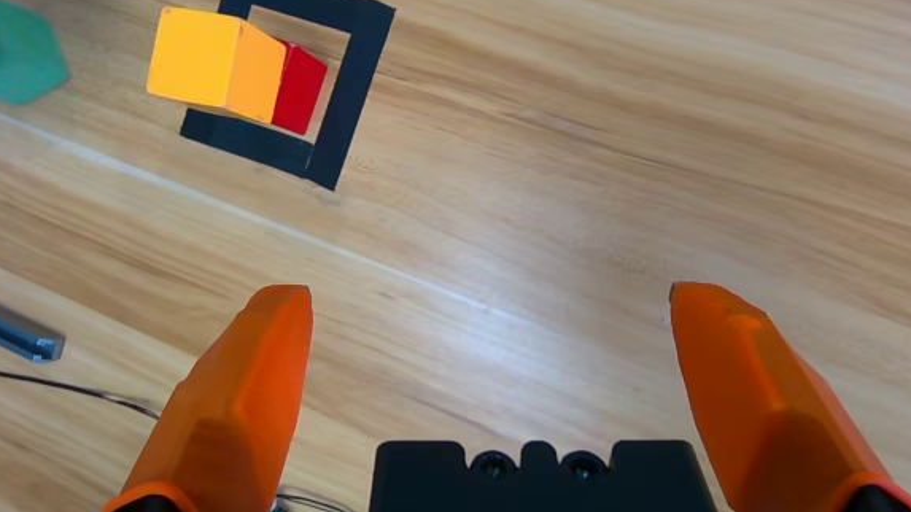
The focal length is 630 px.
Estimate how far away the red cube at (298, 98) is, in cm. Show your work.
Actual size ≈ 3.9 cm
Endpoints: (293, 130), (306, 53)
Size in the image = √((306 - 293)² + (130 - 53)²) = 78 px
Depth = focal length · actual size / size in the image = 630 · 3.9 / 78 = 31.5 cm
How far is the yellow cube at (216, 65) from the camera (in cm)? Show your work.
Actual size ≈ 4.0 cm
Endpoints: (206, 109), (228, 16)
Size in the image = √((228 - 206)² + (109 - 16)²) = 96 px
Depth = focal length · actual size / size in the image = 630 · 4.0 / 96 = 26.2 cm
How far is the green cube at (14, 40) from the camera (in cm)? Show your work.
Actual size ≈ 5.6 cm
Endpoints: (14, 3), (14, 104)
Size in the image = 104 - 3 = 101 px
Depth = focal length · actual size / size in the image = 630 · 5.6 / 101 = 34.9 cm
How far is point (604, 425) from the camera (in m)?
0.317
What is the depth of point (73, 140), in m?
0.373
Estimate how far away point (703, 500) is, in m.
0.076
